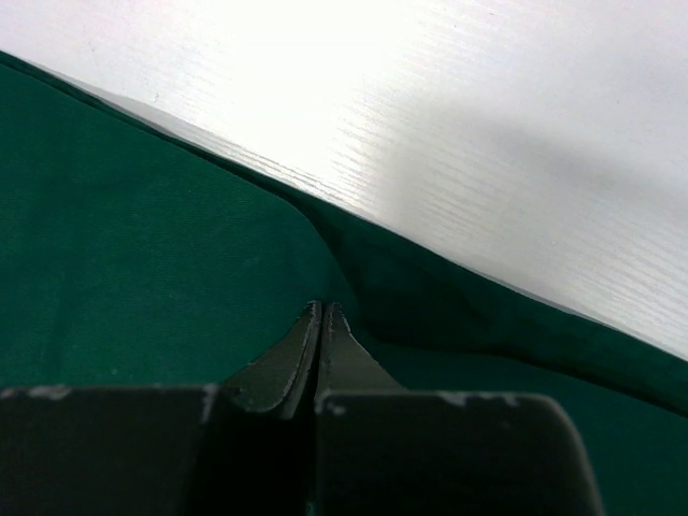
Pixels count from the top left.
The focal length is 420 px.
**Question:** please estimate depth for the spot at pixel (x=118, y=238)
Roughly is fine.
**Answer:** Along the camera's viewing axis, the spot at pixel (x=118, y=238) is 20 cm out.

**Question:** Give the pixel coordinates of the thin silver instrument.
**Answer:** I don't see the thin silver instrument anywhere in the frame.

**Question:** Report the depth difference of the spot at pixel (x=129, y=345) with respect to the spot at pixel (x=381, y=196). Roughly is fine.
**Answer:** Along the depth axis, the spot at pixel (x=129, y=345) lies beyond the spot at pixel (x=381, y=196) by 3 cm.

